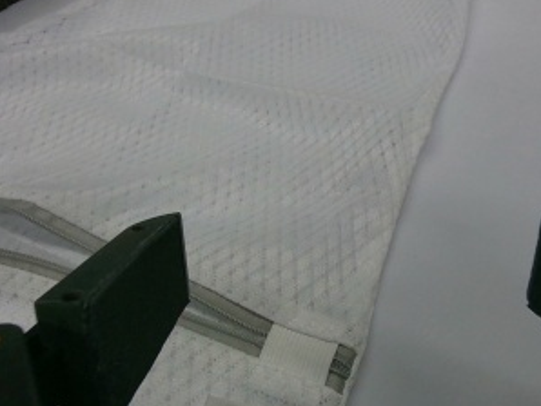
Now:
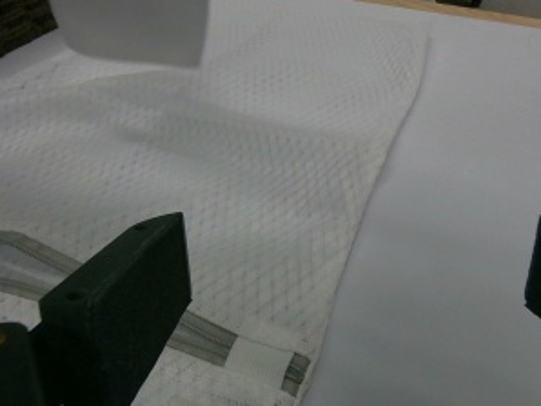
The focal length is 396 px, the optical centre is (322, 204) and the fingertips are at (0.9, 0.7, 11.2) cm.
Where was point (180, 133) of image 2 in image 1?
[202, 96]
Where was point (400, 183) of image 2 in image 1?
[447, 156]
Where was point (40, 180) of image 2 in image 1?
[50, 144]
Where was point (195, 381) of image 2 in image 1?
[228, 373]
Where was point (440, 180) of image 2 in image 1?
[489, 153]
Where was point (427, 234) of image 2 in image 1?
[479, 213]
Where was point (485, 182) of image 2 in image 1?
[535, 157]
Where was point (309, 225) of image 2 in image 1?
[349, 200]
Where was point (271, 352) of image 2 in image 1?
[313, 343]
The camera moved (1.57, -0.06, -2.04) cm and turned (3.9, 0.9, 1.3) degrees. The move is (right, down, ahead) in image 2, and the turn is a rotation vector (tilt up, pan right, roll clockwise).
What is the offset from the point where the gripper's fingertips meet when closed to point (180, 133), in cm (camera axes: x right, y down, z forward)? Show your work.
Same point in image 1: (202, 96)
Lens distortion: small
Without the rotation = (202, 96) rotated by (-3.9, -0.9, -1.3) degrees = (195, 127)
Disparity in x = 195 − 180 = 15 px
Pixels from centre = 195 − 322 = -127 px
Depth = (focal length × move right − pixels from centre × move ahead) / disparity = (396 × 1.57 − (-127) × (-2.04)) / 15 = (621.72 − 259.08) / 15 = 362.64 / 15 = 24.2 cm
Right of the camera = (x − centre x) × depth / focal length = (180 − 322) × 24.2 / 396 = -8.7 cm
Down from the camera = (y − centre y) × depth / focal length = (133 − 204) × 24.2 / 396 = -4.3 cm
From the fingertips = (right, down, depth) − fingertips = (-8.7, -4.3, 24.2) − (0.9, 0.7, 11.2) = (-9.6, -5.0, 13.0) cm
Would the fingertips close on that exact spot? no
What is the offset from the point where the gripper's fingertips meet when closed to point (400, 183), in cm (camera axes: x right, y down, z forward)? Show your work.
Same point in image 1: (447, 156)
Lens distortion: small
Without the rotation = (447, 156) rotated by (-3.9, -0.9, -1.3) degrees = (439, 181)
Disparity in x = 439 − 400 = 39 px
Pixels from centre = 439 − 322 = 117 px
Depth = (focal length × move right − pixels from centre × move ahead) / disparity = (396 × 1.57 − 117 × (-2.04)) / 39 = (621.72 − (-238.68)) / 39 = 860.4 / 39 = 22.1 cm
Right of the camera = (x − centre x) × depth / focal length = (400 − 322) × 22.1 / 396 = 4.4 cm
Down from the camera = (y − centre y) × depth / focal length = (183 − 204) × 22.1 / 396 = -1.2 cm
From the fingertips = (right, down, depth) − fingertips = (4.4, -1.2, 22.1) − (0.9, 0.7, 11.2) = (3.5, -1.9, 10.9) cm
Would the fingertips close on that exact spot? no
